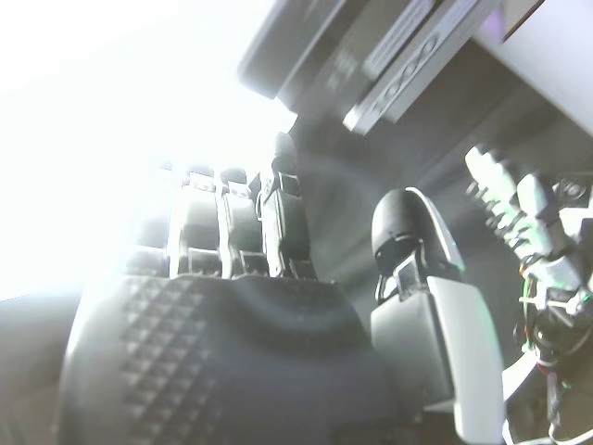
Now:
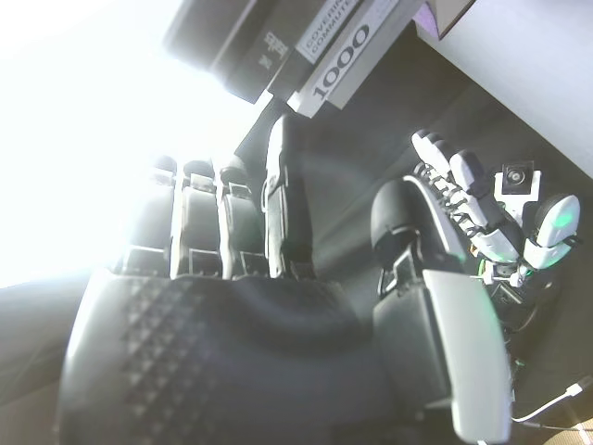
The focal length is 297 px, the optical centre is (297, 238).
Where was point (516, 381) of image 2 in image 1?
[562, 403]
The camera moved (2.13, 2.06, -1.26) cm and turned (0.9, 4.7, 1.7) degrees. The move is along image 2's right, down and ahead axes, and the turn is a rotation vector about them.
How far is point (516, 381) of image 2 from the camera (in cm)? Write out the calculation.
In image 1: (562, 403)
Lens distortion: too large to triangulate
Depth ≈ 59.8 cm
